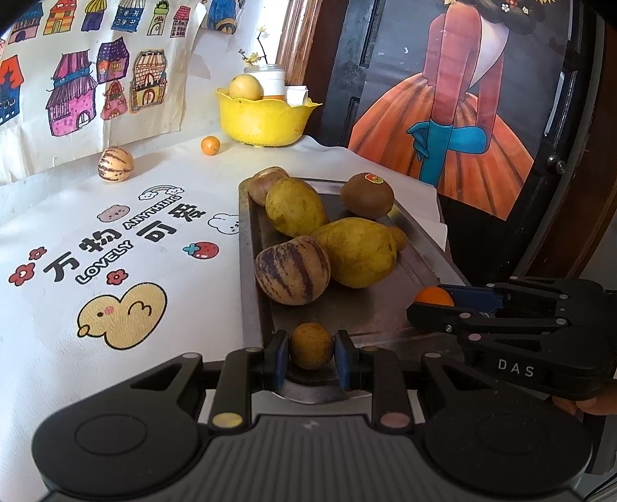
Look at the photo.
more remote of the large yellow-green fruit located at (357, 251) and the metal tray located at (420, 267) = metal tray
more remote of the small brownish-yellow fruit located at (311, 346) and the striped melon located at (292, 270) = striped melon
more remote of the point at (521, 85) and the point at (229, 111) = point at (521, 85)
more remote of the point at (174, 139) and the point at (145, 114) = point at (174, 139)
more remote of the point at (176, 377) and the point at (543, 185) = point at (543, 185)
